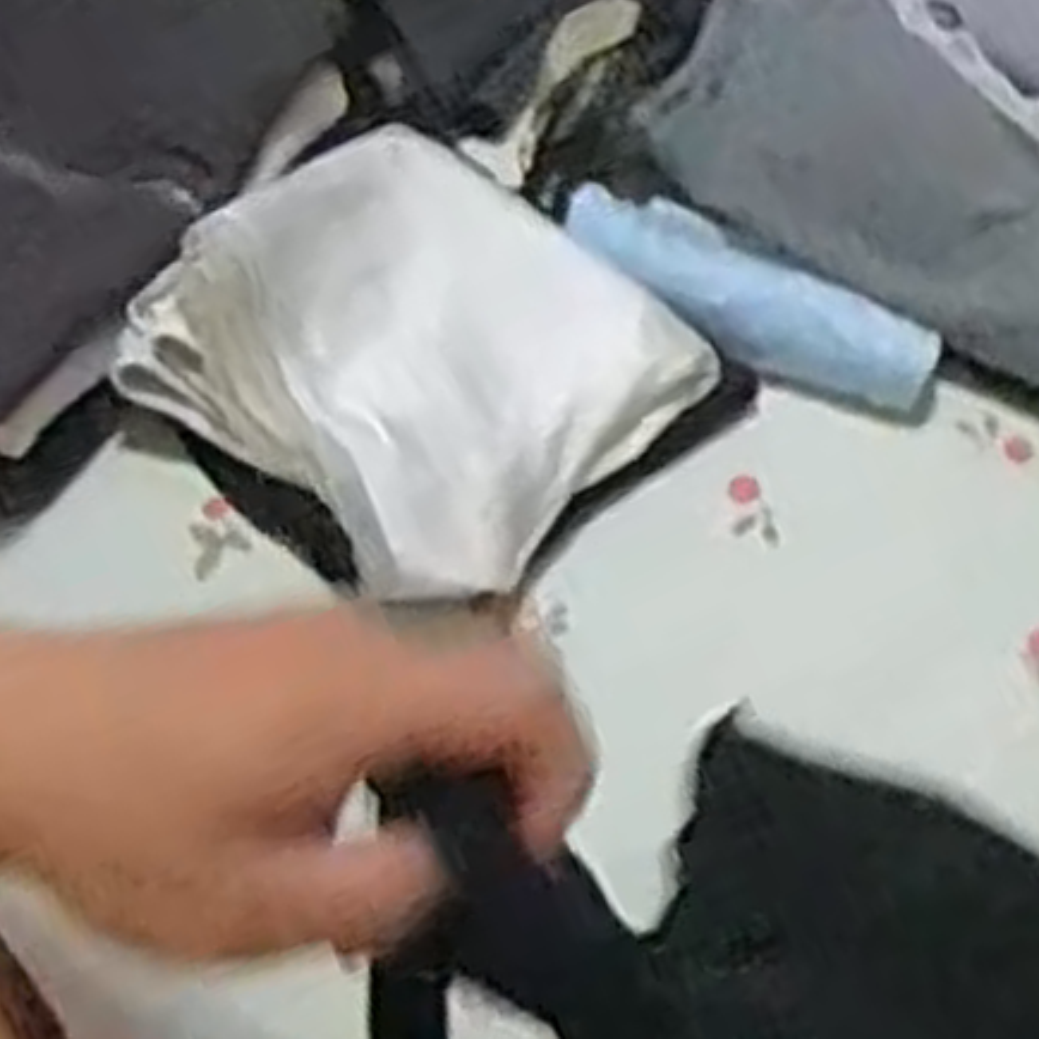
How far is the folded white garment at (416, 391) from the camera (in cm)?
71.0
